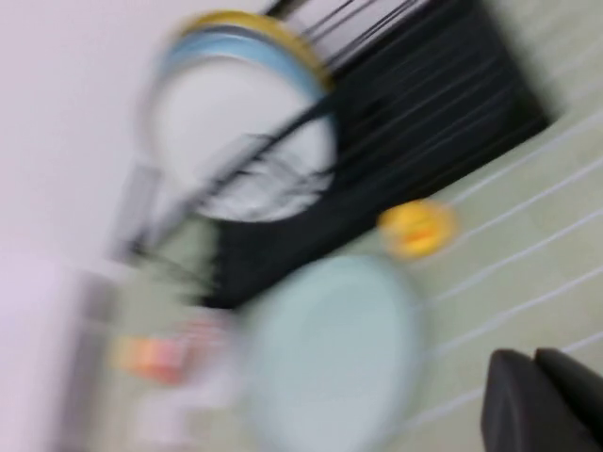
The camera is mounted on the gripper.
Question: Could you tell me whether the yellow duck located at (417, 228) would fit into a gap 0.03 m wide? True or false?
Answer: False

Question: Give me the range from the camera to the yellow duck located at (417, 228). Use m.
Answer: 0.434 m

